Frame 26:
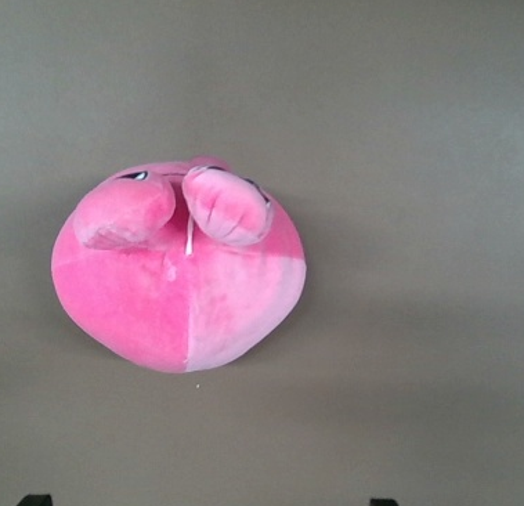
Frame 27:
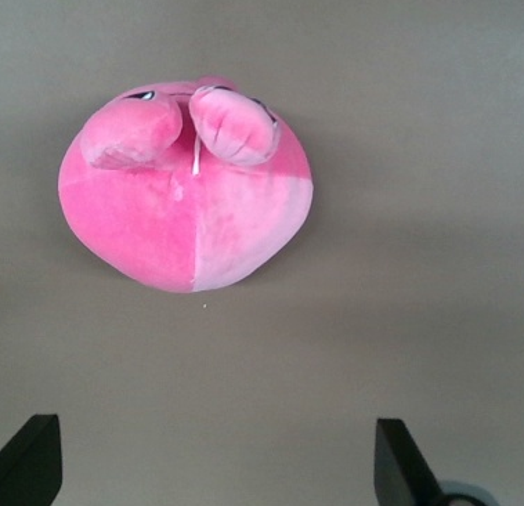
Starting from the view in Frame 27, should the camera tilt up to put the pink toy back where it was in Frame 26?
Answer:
Yes.
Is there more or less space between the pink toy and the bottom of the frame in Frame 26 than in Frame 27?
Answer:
Less.
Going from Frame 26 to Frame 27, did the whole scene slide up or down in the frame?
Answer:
Up.
